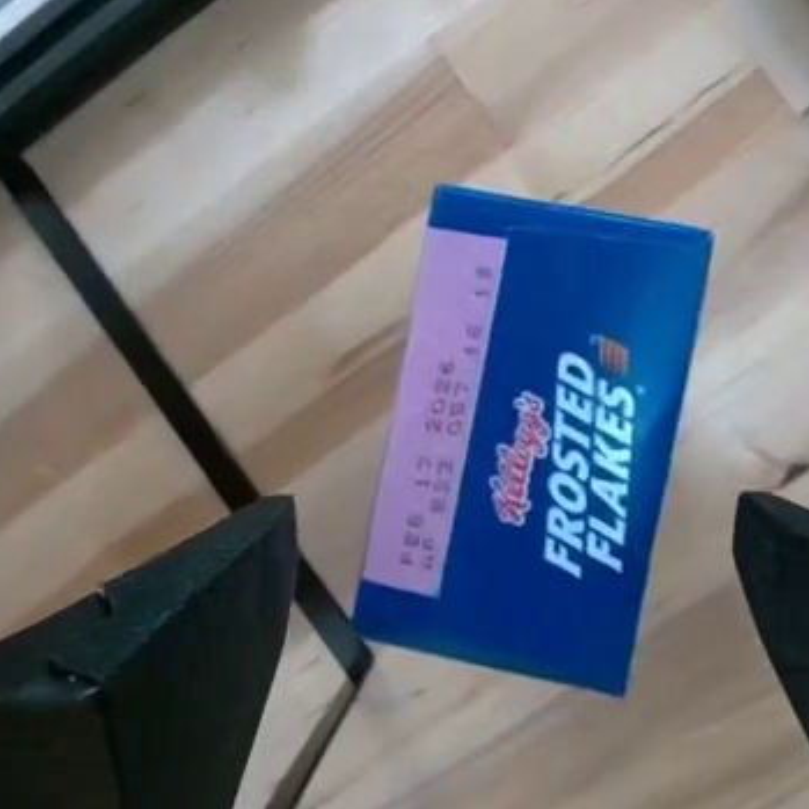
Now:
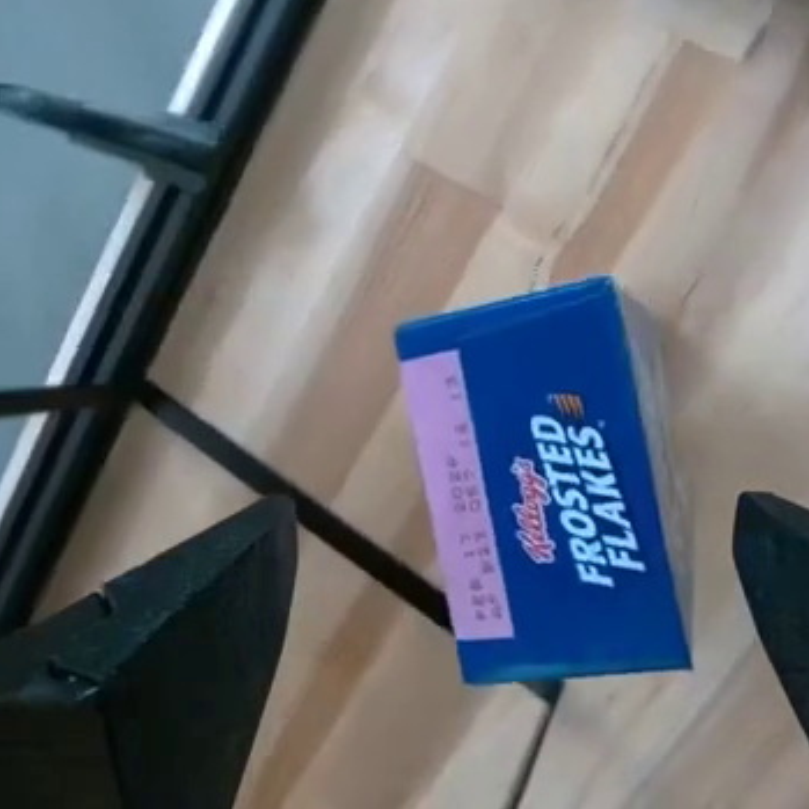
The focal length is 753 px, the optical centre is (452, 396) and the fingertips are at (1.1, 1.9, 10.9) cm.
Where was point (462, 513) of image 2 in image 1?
[433, 432]
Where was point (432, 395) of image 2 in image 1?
[453, 280]
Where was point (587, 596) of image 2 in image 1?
[543, 579]
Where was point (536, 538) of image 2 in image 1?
[512, 492]
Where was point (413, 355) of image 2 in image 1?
[447, 226]
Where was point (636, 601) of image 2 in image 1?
[596, 602]
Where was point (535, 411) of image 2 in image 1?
[571, 347]
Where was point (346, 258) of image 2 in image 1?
[322, 124]
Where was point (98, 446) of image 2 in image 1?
out of view
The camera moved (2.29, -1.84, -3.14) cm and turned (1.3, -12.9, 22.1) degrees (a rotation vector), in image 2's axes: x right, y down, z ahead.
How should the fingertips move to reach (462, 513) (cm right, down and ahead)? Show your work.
Match in image 1: (433, 432)
Lens distortion: small
Without the rotation = (433, 432) rotated by (-1.3, 12.9, -22.1) degrees = (619, 421)
Disparity in x = 619 - 462 = 157 px
Pixels from centre = 619 - 452 = 167 px
Depth = (focal length * move right - pixels from centre * move ahead) / disparity = (753 * 2.29 - 167 * (-3.14)) / 157 = (1724.37 - (-524.38)) / 157 = 2248.75 / 157 = 14.3 cm
Right of the camera = (x - centre x) * depth / focal length = (462 - 452) * 14.3 / 753 = 0.2 cm
Down from the camera = (y - centre y) * depth / focal length = (513 - 396) * 14.3 / 753 = 2.2 cm
From the fingertips = (right, down, depth) - fingertips = (0.2, 2.2, 14.3) - (1.1, 1.9, 10.9) = (-0.9, 0.3, 3.4) cm
Between the fingers? no
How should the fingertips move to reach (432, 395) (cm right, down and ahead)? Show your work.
Match in image 1: (453, 280)
Lens distortion: small
Without the rotation = (453, 280) rotated by (-1.3, 12.9, -22.1) degrees = (579, 271)
Disparity in x = 579 - 432 = 147 px
Pixels from centre = 579 - 452 = 127 px
Depth = (focal length * move right - pixels from centre * move ahead) / disparity = (753 * 2.29 - 127 * (-3.14)) / 147 = (1724.37 - (-398.78)) / 147 = 2123.15 / 147 = 14.4 cm
Right of the camera = (x - centre x) * depth / focal length = (432 - 452) * 14.4 / 753 = -0.4 cm
Down from the camera = (y - centre y) * depth / focal length = (395 - 396) * 14.4 / 753 = 0.0 cm
From the fingertips = (right, down, depth) - fingertips = (-0.4, 0.0, 14.4) - (1.1, 1.9, 10.9) = (-1.5, -1.9, 3.5) cm
Between the fingers? no
